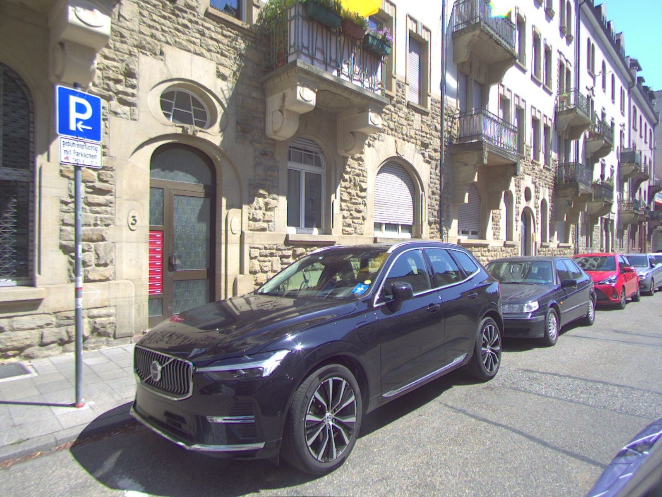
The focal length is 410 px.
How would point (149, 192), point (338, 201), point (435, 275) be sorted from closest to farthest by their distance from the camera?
point (435, 275) < point (149, 192) < point (338, 201)

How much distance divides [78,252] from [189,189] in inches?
81.0

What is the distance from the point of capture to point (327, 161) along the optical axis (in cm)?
929

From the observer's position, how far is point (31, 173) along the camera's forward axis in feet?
17.3

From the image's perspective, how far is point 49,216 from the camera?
17.0 feet

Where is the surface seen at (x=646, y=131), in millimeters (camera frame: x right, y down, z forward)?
(30606, -10955, 41704)

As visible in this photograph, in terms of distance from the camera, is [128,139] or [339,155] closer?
[128,139]

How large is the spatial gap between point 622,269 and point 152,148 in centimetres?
1211

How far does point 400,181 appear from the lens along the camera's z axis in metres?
11.5

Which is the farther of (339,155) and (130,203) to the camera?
(339,155)

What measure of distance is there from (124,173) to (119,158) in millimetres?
215

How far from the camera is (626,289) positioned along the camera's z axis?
11225 millimetres

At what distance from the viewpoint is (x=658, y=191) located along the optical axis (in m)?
46.6

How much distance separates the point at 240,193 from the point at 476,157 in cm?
826

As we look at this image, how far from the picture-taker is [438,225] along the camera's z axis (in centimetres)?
1261

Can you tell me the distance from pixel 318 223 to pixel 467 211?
704 centimetres

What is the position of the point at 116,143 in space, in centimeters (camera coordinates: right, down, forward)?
(-313, -147, 579)

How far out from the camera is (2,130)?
499 centimetres

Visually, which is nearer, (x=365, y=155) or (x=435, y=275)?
(x=435, y=275)

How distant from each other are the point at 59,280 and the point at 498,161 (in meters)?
13.9

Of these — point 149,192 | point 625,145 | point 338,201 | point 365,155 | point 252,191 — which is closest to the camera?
point 149,192

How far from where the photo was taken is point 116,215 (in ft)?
19.0

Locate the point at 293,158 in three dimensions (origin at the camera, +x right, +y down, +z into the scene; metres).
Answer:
(-0.85, -1.96, 9.21)
